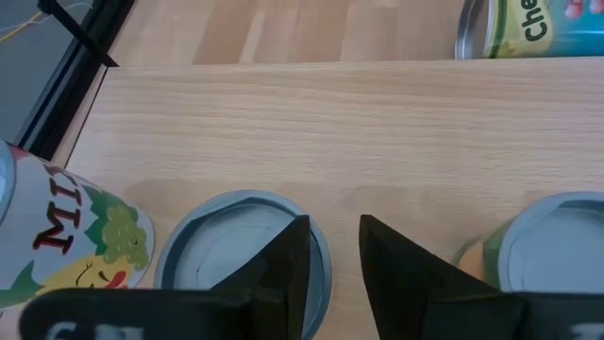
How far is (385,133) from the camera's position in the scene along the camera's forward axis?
18.6 cm

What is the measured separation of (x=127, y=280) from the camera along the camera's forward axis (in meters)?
0.159

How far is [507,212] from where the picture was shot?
159mm

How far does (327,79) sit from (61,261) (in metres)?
0.173

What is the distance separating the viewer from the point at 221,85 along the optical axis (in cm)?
21.8

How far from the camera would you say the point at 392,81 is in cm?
20.1

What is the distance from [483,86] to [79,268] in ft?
0.778

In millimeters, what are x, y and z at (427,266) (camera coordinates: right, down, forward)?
(27, 21, 68)

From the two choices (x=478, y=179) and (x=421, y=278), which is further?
(x=478, y=179)

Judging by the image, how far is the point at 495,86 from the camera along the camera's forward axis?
0.624 feet

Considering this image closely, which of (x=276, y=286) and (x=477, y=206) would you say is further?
(x=477, y=206)

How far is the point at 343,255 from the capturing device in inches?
6.32

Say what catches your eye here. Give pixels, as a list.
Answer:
- grey-topped can (235, 250)

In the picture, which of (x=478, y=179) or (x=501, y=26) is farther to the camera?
(x=501, y=26)

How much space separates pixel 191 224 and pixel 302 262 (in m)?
0.084

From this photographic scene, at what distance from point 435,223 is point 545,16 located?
14.8cm

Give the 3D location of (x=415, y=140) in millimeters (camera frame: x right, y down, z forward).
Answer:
(66, -20, 182)

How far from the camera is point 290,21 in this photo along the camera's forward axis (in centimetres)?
29.9
